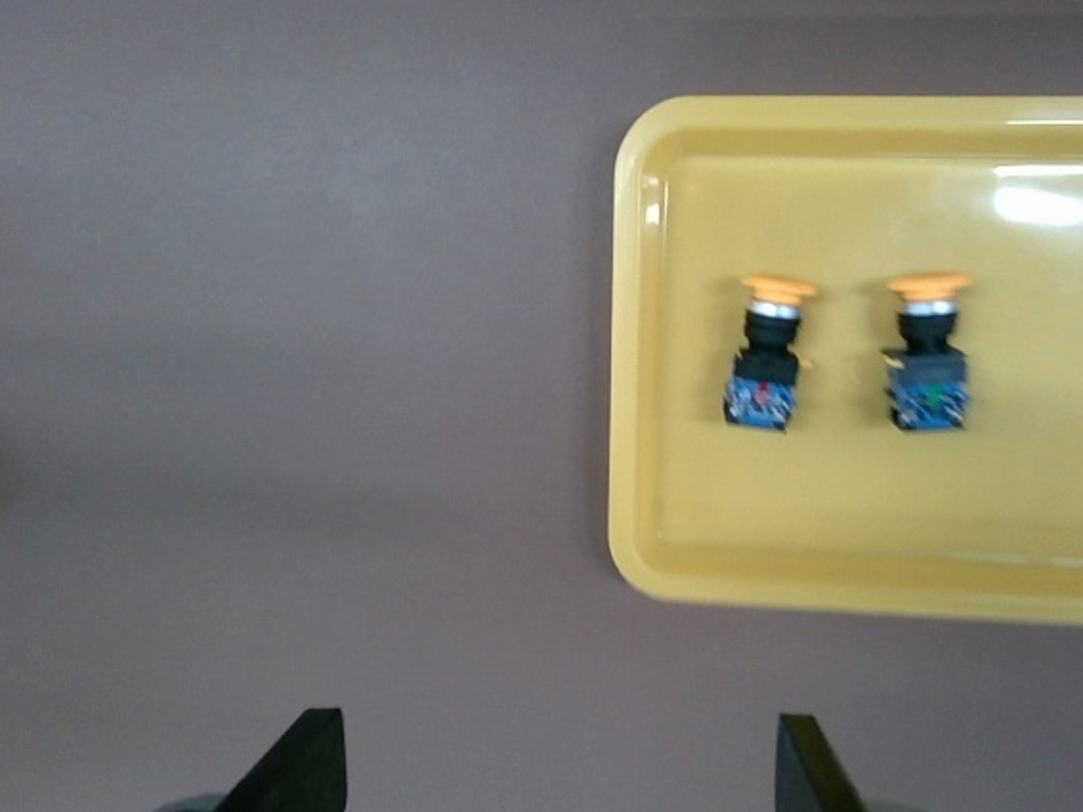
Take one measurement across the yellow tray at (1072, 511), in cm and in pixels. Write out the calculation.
Physical size ≈ 26.7 cm
Opposite edges: (915, 98), (915, 614)
Apparent size = 614 - 98 = 516 px
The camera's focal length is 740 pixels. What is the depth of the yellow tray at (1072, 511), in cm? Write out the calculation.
Depth = focal length × physical size / apparent size = 740 × 26.7 / 516 = 38.3 cm
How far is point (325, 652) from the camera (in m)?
0.489
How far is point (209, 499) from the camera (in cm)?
47.0
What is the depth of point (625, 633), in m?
0.462
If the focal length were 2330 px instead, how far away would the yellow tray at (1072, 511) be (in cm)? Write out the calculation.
Depth = focal length × physical size / apparent size = 2330 × 26.7 / 516 = 120.6 cm
